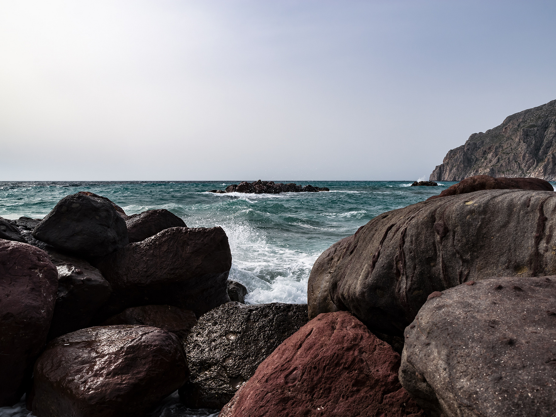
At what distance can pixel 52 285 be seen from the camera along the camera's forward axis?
3334 mm

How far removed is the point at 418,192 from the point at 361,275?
38480 millimetres

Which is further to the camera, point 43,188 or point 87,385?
point 43,188

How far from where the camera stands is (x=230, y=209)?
59.3 ft

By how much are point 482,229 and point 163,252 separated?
12.3 feet

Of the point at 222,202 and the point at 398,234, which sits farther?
the point at 222,202

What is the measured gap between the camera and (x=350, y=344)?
8.22 feet

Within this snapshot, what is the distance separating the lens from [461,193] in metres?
3.35

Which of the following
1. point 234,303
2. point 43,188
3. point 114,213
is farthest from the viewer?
point 43,188

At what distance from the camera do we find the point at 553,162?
6627cm

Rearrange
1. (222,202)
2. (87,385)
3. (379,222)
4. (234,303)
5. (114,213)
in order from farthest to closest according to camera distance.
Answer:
(222,202)
(114,213)
(234,303)
(379,222)
(87,385)

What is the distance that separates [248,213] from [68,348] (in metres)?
13.1

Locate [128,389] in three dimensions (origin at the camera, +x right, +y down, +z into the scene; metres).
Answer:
(-1.21, 1.47, 2.65)

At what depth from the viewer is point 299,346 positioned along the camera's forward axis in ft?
8.65

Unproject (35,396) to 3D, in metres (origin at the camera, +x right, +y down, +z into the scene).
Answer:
(-2.13, 1.66, 2.89)

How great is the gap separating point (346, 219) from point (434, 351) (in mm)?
14393

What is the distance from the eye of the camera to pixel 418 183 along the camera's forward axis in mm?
62349

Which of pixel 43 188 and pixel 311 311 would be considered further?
pixel 43 188

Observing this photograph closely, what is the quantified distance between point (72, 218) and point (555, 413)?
5.17 meters

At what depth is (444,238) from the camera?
2571mm

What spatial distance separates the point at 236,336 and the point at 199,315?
4.29 feet

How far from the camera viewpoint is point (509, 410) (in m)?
1.30

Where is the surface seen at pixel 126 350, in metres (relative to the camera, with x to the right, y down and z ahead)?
(-1.32, 1.24, 2.84)
